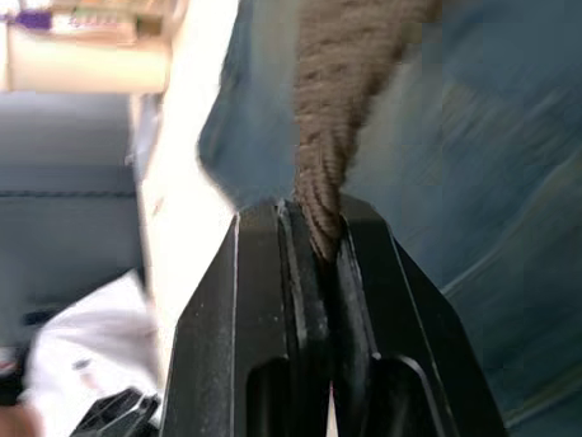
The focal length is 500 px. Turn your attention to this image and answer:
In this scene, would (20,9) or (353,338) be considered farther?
(20,9)

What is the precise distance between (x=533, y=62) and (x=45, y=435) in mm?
1021

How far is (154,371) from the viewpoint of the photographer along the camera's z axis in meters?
0.86

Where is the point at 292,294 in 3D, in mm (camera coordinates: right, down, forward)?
(0, 10, 66)

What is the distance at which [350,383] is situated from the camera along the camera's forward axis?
0.06 metres

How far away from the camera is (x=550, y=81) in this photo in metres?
0.12

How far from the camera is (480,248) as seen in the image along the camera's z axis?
5.85 inches

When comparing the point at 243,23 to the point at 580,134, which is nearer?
the point at 580,134

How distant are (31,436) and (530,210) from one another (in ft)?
3.31

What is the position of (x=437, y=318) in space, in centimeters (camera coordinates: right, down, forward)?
(1.9, 1.3, 6.5)

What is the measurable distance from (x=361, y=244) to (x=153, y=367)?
86.9cm

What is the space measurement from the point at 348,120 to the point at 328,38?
0.01 metres

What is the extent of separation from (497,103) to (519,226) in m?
0.03

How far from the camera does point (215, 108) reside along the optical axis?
0.38m

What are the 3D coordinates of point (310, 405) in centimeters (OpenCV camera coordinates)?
(0.2, 2.3, 6.3)

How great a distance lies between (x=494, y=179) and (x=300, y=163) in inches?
3.30

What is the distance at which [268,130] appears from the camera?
312mm

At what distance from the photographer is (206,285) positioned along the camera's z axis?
70 millimetres

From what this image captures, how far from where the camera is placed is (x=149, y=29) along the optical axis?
0.49 m

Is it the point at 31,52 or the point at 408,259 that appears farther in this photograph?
the point at 31,52

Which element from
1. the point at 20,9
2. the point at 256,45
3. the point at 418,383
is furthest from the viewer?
the point at 20,9

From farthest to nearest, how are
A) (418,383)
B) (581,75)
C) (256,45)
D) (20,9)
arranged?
(20,9) > (256,45) > (581,75) > (418,383)

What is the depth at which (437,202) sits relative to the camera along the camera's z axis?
15.7 cm
